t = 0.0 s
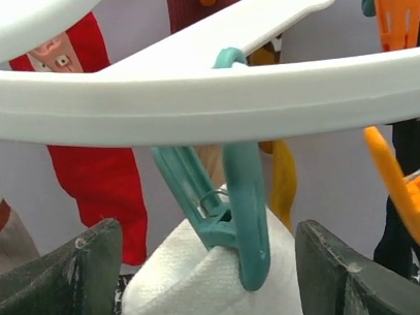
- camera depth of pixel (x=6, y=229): 228 millimeters
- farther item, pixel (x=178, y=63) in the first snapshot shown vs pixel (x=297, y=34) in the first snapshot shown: pixel (x=297, y=34) in the first snapshot shown
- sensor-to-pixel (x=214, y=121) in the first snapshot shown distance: 101 millimeters
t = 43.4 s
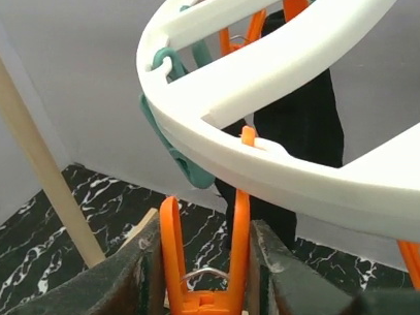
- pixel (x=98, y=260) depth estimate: 607 millimeters
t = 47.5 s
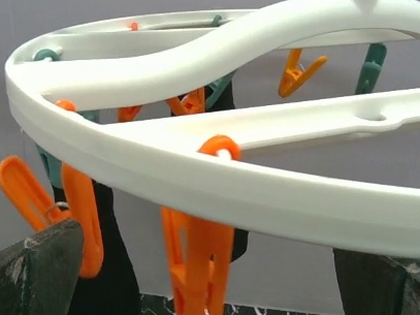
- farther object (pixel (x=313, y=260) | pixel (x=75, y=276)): pixel (x=313, y=260)
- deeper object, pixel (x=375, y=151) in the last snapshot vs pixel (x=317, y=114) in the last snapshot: pixel (x=375, y=151) in the last snapshot
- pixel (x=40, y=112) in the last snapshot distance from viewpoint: 145 millimeters
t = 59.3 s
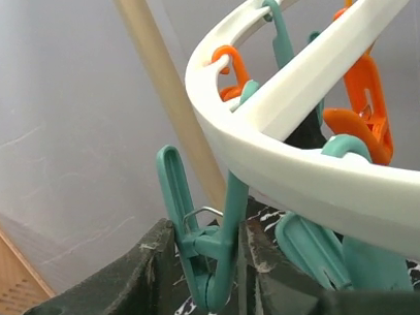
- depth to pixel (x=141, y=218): 776 millimeters
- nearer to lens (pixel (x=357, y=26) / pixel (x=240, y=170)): pixel (x=240, y=170)
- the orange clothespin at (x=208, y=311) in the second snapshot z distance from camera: 129 millimeters
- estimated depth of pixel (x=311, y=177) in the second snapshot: 119 millimeters
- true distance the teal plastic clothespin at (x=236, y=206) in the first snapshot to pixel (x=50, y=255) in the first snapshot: 52 millimeters
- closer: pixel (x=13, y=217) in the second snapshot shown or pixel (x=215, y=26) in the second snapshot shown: pixel (x=215, y=26) in the second snapshot shown
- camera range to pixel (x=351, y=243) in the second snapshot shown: 604 millimeters
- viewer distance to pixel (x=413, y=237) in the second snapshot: 110 millimeters
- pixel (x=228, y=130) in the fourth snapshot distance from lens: 125 millimeters
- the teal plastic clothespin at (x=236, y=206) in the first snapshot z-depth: 130 millimeters
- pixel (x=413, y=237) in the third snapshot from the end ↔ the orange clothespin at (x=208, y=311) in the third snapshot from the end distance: 60 millimeters
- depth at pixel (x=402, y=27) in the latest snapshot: 445 millimeters
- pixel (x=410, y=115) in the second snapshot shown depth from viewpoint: 454 millimeters
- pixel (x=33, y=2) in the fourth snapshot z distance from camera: 618 millimeters
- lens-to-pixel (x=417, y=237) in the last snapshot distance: 91 millimeters
